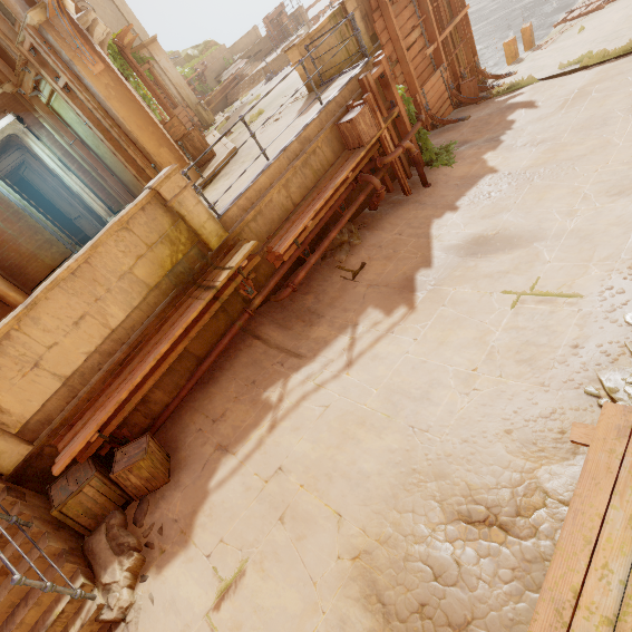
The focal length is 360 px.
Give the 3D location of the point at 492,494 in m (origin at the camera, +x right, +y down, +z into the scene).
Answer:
(1.75, 1.79, 3.57)

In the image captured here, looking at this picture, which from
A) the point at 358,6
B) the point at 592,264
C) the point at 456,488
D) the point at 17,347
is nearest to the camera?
the point at 456,488

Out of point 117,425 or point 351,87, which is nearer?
point 117,425

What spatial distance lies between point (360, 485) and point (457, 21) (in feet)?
54.3

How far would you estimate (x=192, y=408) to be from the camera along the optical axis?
630 cm

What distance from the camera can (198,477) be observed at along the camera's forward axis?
5.10 meters

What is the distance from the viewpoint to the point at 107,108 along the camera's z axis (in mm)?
8981

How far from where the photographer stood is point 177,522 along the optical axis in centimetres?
467

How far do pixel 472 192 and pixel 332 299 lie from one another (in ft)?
14.2

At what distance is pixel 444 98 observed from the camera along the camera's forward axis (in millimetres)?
13723

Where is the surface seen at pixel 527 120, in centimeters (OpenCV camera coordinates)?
(595, -548, 1060)

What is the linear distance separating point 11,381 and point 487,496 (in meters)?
6.36

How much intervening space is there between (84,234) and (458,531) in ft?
68.1

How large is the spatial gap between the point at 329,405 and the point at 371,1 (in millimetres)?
12182

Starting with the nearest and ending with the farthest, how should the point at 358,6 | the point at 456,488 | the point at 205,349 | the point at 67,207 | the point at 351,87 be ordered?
the point at 456,488
the point at 205,349
the point at 351,87
the point at 358,6
the point at 67,207

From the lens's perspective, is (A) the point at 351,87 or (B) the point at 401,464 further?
(A) the point at 351,87

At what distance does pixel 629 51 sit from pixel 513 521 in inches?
545

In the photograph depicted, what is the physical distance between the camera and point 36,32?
26.0 feet

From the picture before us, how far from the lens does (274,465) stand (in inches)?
192

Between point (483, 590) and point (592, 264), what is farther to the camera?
point (592, 264)

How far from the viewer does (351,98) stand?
8.71m

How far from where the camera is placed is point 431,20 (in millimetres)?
12632

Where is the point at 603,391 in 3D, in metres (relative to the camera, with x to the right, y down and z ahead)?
(3.11, 0.83, 3.97)
